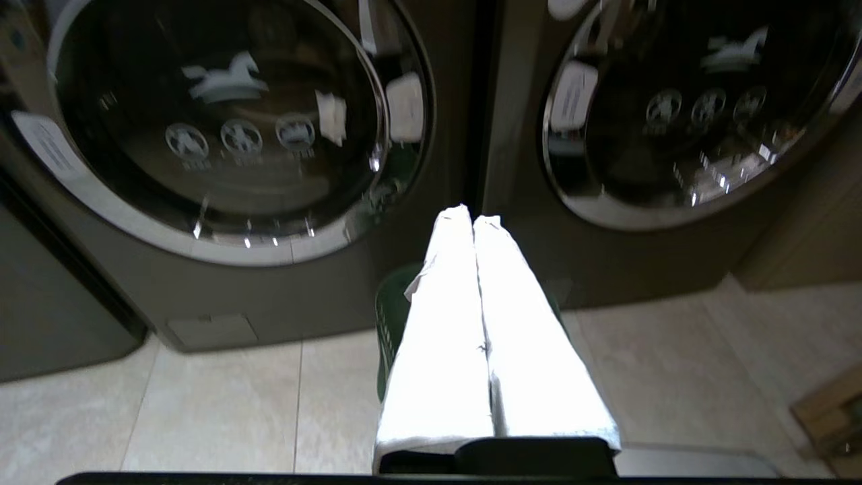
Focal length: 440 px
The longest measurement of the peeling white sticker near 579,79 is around 10.0 cm.
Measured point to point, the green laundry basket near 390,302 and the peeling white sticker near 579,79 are 48.6 cm apart.
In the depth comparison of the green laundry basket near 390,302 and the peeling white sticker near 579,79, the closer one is the peeling white sticker.
